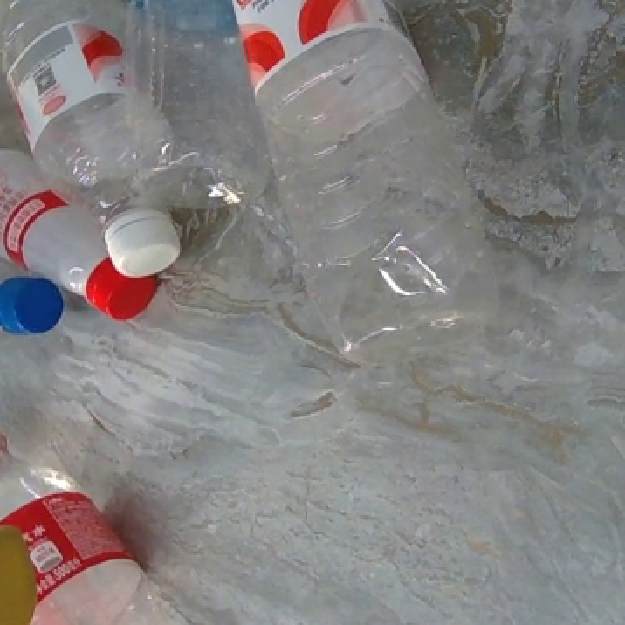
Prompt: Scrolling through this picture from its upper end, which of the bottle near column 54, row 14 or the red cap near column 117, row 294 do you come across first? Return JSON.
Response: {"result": "the bottle"}

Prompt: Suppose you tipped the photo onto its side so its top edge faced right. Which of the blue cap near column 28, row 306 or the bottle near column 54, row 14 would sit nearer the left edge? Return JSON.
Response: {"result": "the blue cap"}

